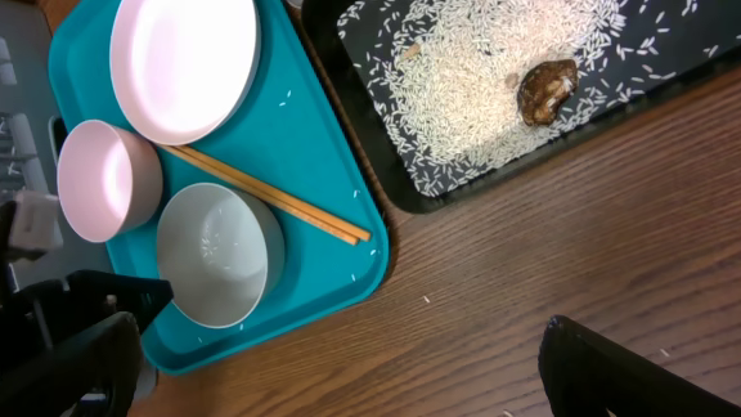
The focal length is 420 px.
claw alignment to the white bowl at column 185, row 23: 15.2 centimeters to the left, then 4.5 centimeters up.
the white bowl at column 185, row 23 along-axis distance ahead of gripper: 36.1 centimeters.
